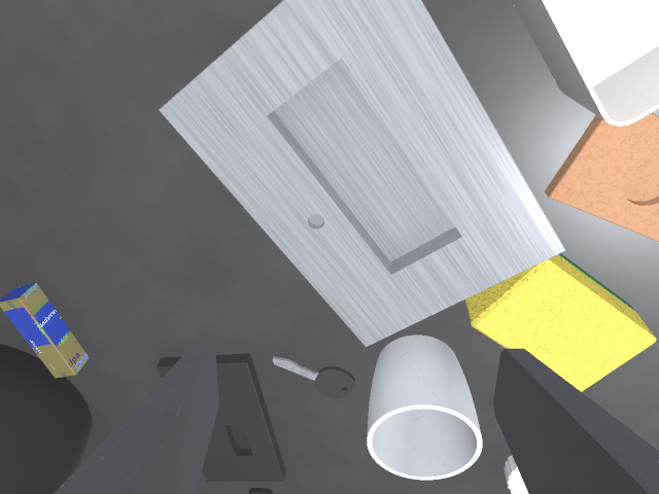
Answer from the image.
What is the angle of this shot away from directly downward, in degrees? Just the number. 31
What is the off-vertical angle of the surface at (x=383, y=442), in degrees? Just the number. 1
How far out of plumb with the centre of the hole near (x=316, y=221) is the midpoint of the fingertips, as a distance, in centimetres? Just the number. 3.0
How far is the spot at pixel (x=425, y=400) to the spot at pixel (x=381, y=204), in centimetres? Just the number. 11.1
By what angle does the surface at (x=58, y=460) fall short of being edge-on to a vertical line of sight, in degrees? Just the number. 6
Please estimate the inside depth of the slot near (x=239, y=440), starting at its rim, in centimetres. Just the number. 0.6
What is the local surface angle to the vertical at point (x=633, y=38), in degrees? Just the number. 90
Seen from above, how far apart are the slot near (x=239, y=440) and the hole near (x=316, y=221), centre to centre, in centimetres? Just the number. 22.3
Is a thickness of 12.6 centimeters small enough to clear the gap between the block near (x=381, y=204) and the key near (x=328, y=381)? No.
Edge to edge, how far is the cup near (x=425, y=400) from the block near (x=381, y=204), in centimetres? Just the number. 3.0
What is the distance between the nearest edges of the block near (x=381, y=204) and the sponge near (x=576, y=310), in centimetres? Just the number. 0.8
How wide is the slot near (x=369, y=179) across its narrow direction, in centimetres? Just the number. 4.0
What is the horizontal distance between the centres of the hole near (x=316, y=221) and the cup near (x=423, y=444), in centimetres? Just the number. 14.4
